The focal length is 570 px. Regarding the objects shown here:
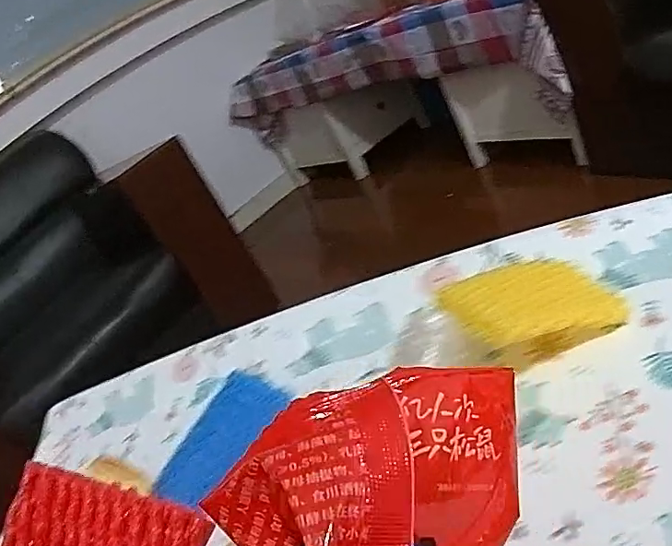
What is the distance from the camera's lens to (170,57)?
198.2 cm

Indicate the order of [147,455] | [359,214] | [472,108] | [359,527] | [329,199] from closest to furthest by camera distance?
[359,527]
[147,455]
[472,108]
[359,214]
[329,199]

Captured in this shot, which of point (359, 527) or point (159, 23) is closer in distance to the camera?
point (359, 527)

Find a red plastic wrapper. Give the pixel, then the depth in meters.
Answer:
[383, 483], 0.112 meters

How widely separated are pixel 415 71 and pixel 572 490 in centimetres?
156.8

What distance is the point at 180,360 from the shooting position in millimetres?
397

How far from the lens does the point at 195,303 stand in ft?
4.314

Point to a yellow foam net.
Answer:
[536,313]

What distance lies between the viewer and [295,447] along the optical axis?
0.123 m

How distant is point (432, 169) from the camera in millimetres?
1896

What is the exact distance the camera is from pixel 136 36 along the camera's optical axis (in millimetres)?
1861

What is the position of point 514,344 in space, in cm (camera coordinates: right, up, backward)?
(7.3, -2.8, -22.3)

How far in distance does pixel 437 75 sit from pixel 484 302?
1456mm

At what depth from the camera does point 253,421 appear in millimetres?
291

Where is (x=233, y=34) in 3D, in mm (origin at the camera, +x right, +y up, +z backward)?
(-410, 982, -2136)

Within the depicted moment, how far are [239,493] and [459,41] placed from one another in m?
1.515

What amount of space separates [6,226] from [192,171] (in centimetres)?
66.1

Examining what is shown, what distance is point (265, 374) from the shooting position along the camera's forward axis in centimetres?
34.2

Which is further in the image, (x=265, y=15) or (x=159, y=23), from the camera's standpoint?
(x=265, y=15)
